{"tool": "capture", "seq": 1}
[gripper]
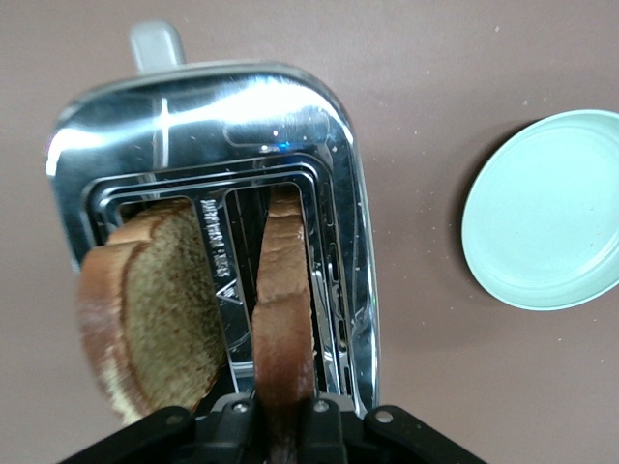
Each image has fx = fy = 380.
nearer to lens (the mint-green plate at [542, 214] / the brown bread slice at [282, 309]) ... The brown bread slice
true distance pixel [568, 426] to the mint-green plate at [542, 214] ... 294 mm
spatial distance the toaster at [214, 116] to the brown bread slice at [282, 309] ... 92 mm
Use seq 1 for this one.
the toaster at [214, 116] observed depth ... 163 mm
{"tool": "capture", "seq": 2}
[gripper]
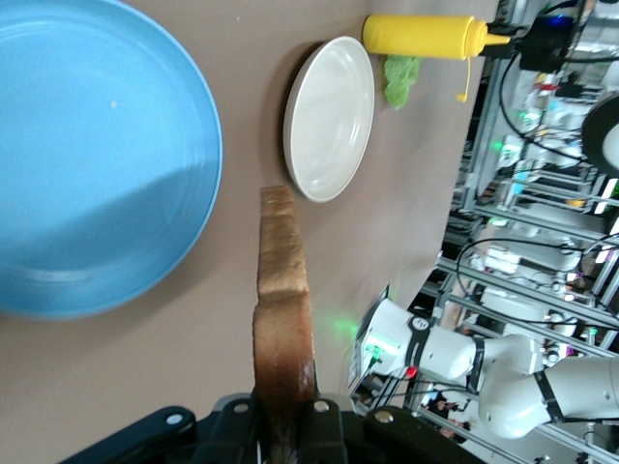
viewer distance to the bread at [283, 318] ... 120 mm
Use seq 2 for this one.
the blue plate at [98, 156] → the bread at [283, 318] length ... 208 mm
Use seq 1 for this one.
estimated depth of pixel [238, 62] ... 325 mm
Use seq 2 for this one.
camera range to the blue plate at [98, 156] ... 254 mm
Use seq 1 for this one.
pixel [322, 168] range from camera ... 174 mm
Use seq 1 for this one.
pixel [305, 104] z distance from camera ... 165 mm
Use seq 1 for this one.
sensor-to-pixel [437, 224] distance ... 378 mm
